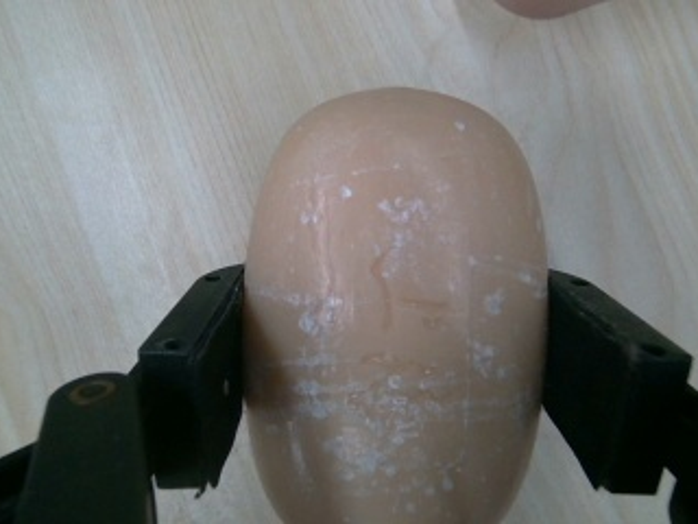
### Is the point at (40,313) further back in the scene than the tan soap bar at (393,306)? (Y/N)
Y

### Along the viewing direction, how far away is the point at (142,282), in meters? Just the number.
0.142

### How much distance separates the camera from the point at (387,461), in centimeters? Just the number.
7.0

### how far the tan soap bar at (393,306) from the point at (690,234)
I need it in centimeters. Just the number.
12.4

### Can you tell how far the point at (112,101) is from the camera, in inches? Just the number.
5.7

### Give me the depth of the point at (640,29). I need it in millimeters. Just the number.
148

